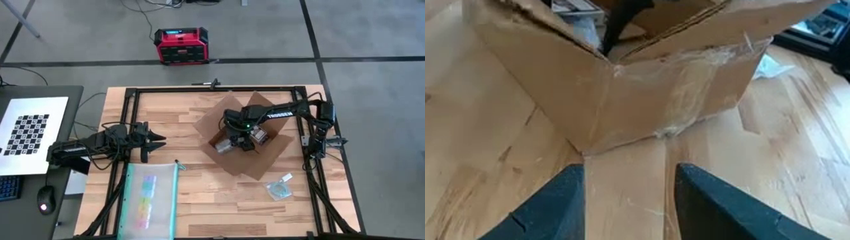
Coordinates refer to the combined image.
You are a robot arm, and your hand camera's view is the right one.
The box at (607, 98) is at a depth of eleven inches.
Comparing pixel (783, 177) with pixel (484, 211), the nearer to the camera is pixel (484, 211).
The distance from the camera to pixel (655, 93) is thirteen inches.
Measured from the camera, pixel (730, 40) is thirteen inches away.
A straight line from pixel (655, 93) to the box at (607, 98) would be two inches long.
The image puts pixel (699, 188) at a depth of four inches.
